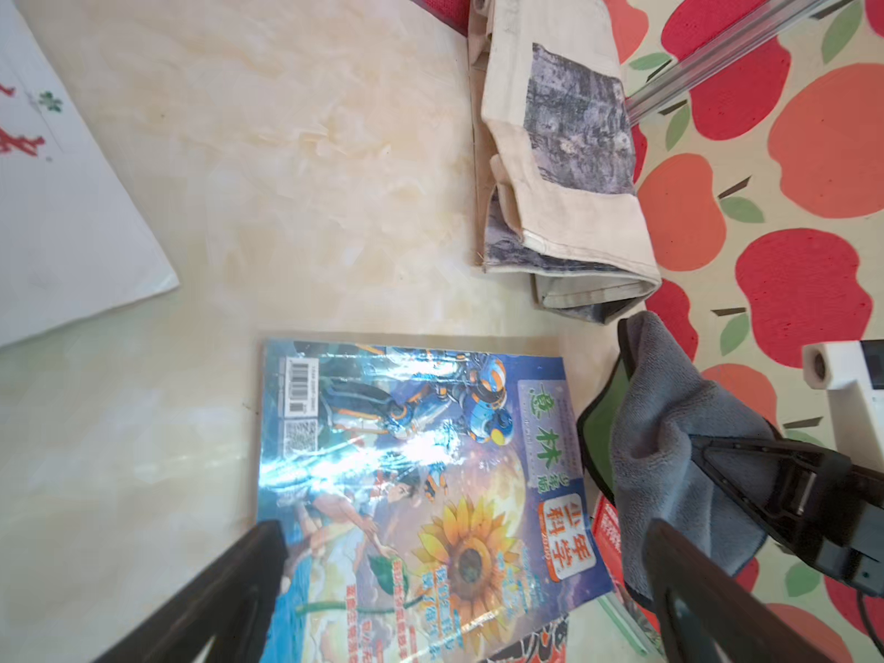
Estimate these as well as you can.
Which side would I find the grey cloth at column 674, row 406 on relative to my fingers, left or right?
right
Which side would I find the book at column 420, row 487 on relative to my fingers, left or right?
left
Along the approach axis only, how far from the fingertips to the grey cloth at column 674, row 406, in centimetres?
approx. 16.2 centimetres
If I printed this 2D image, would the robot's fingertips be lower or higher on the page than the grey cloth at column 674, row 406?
lower
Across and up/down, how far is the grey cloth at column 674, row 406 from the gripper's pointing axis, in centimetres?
right: 16.0 centimetres, down: 9.0 centimetres
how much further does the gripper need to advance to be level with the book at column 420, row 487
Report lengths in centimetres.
approx. 10.9 centimetres
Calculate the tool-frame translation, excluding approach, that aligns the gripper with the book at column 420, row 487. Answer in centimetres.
left: 2.8 centimetres, down: 10.9 centimetres
